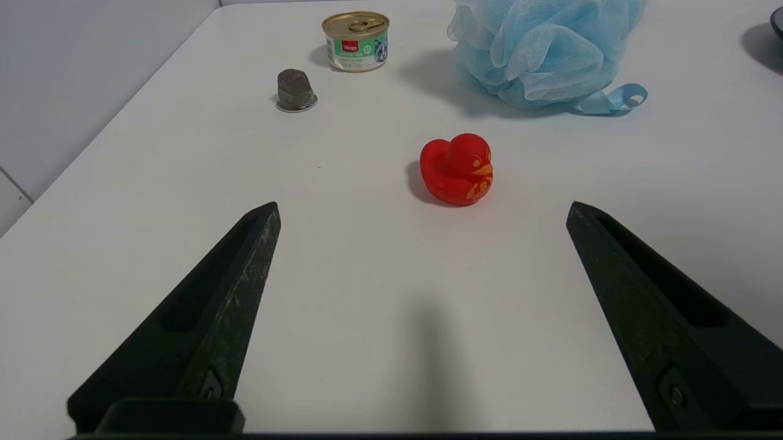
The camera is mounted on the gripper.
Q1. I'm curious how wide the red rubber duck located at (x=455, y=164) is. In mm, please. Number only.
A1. 43

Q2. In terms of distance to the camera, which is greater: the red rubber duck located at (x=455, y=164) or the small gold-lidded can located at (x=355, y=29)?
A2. small gold-lidded can

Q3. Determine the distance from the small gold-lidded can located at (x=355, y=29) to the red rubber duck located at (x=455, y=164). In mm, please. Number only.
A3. 219

